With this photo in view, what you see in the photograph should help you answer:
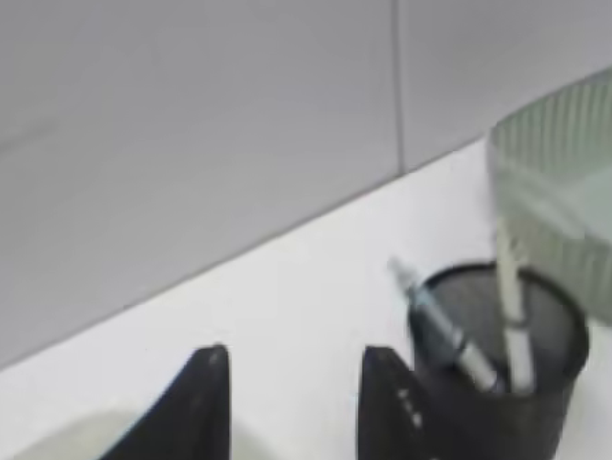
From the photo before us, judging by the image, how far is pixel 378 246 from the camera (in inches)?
20.67

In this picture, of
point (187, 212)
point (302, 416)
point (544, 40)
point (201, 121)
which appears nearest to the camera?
point (302, 416)

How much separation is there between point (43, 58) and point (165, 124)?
0.092 metres

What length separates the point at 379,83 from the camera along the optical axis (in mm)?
524

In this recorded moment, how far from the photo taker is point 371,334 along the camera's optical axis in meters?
0.466

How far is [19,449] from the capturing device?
0.428 meters

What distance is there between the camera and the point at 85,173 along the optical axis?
1.459ft

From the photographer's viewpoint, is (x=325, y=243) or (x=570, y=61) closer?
(x=325, y=243)

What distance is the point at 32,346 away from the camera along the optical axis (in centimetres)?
50.4

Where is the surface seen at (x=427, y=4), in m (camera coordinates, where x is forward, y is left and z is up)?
(0.501, -0.090, 0.166)

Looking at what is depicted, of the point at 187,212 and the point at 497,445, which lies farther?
the point at 187,212

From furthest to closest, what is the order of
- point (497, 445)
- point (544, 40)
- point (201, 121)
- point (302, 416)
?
point (544, 40), point (201, 121), point (302, 416), point (497, 445)

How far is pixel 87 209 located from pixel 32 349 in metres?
0.126

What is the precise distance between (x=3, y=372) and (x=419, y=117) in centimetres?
37.8

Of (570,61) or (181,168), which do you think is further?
(570,61)

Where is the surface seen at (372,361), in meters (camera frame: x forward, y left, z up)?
(0.111, -0.011, -0.021)

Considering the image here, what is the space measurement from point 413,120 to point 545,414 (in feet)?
0.970

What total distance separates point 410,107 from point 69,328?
0.324 meters

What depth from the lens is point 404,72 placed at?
530 millimetres

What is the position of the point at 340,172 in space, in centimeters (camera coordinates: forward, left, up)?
(56.3, -2.9, 4.8)

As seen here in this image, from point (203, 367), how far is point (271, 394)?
34.3cm

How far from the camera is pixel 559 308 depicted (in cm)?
38.2

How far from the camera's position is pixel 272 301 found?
49.4 cm
